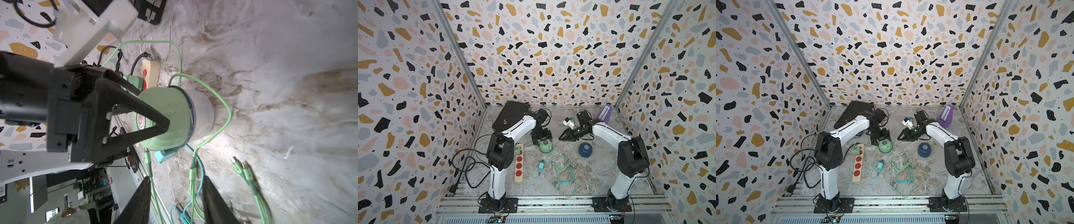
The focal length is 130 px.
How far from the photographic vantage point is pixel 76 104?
0.312 ft

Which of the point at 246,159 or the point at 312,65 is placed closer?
the point at 312,65

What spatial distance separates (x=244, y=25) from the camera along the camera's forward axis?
0.168m

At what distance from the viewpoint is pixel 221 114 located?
202 mm

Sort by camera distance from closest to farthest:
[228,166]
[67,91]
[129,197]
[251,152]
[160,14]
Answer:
[67,91] → [251,152] → [228,166] → [160,14] → [129,197]

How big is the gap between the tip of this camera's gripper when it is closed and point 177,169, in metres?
0.217

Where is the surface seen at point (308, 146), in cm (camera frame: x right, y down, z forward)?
(13.7, 3.4, 13.0)

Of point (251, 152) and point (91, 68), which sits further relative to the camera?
point (251, 152)

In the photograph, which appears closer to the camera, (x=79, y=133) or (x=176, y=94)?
(x=79, y=133)

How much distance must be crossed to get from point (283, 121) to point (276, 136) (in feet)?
0.062

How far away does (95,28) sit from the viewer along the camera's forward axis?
0.352 feet

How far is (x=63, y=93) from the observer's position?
0.091 meters

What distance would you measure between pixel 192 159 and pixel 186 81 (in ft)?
0.488

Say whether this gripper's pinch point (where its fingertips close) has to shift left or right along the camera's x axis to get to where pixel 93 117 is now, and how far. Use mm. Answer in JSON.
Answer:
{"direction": "left", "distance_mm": 62}

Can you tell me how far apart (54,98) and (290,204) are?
0.249 meters

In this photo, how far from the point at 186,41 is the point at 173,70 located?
0.202 ft

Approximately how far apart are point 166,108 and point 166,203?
1.005ft

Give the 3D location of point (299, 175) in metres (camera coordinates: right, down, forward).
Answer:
(0.134, 0.065, 0.136)

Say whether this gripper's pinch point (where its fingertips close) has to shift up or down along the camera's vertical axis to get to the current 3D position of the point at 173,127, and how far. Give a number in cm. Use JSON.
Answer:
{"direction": "up", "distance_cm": 3.2}

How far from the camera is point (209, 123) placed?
0.205 metres

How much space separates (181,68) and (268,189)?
0.231 metres

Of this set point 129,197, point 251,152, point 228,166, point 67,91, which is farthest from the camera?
point 129,197

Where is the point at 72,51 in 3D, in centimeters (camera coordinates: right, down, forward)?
(-8.8, -4.7, 10.5)

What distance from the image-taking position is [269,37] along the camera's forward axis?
14.8cm

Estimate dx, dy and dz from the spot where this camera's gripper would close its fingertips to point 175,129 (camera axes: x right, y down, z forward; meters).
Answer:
(-0.002, -0.030, 0.060)

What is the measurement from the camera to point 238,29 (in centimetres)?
17.3

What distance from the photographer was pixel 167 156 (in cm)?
27.7
